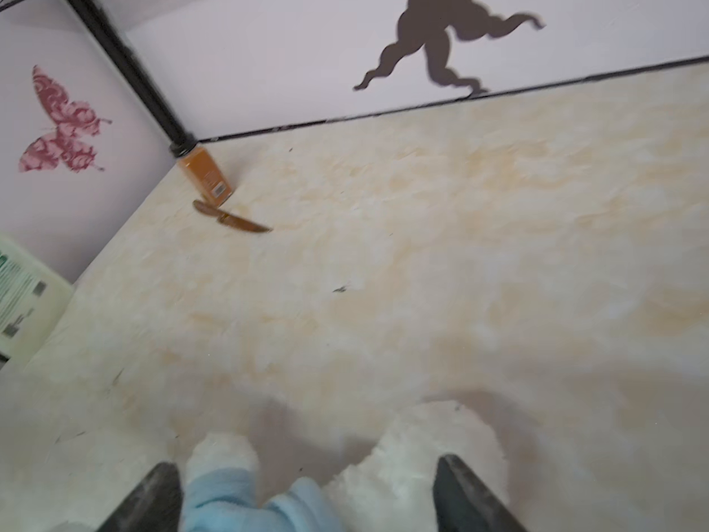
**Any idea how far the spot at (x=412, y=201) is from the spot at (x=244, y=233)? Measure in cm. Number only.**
23.2

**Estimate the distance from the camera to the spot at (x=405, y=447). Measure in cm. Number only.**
21.5

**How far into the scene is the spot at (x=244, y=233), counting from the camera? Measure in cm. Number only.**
51.3

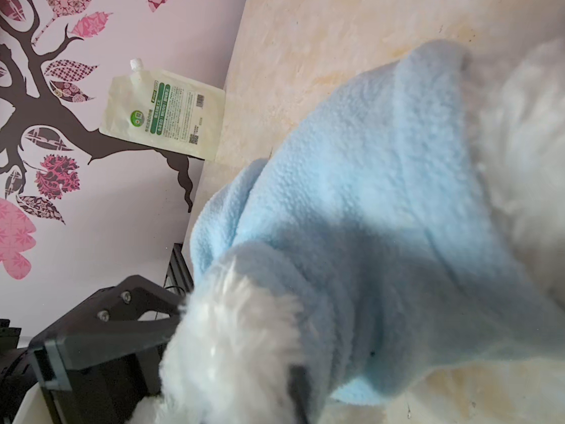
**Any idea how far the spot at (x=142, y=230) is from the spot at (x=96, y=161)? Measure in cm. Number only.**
17.4

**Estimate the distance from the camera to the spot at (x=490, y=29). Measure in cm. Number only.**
21.2

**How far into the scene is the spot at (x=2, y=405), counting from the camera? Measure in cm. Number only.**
22.0

